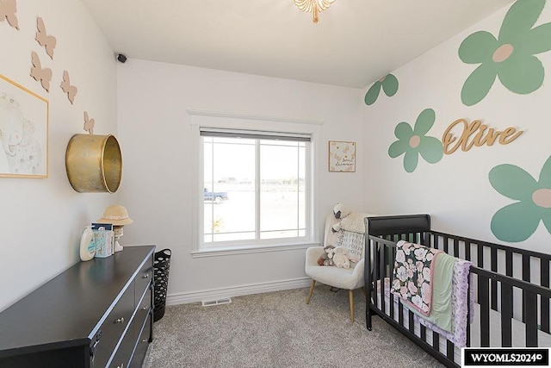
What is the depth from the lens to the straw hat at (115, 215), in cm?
186.1
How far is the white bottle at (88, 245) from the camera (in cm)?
161.3
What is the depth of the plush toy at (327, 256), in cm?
273.8
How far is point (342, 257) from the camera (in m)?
2.643
